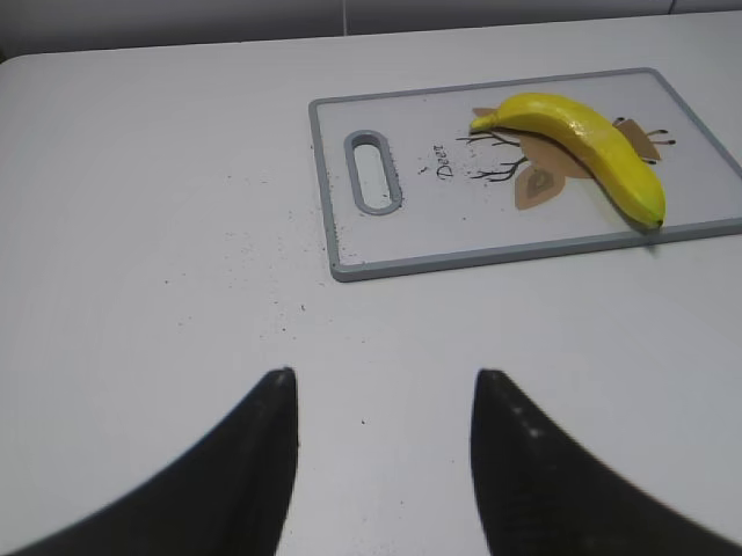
is the gripper right of the plastic banana located at (580,144)
Reply YES or NO. Answer: NO
would 20 cm of forward travel leave the gripper short of the plastic banana located at (580,144)
Reply YES or NO. Answer: YES
Is the arm lined up on the cutting board located at (383,248), give or take 4 cm? Reply YES or NO. Answer: NO
How much farther forward along the approach axis is the cutting board located at (383,248) than the fingertips (cm)? Answer: 31.5 cm
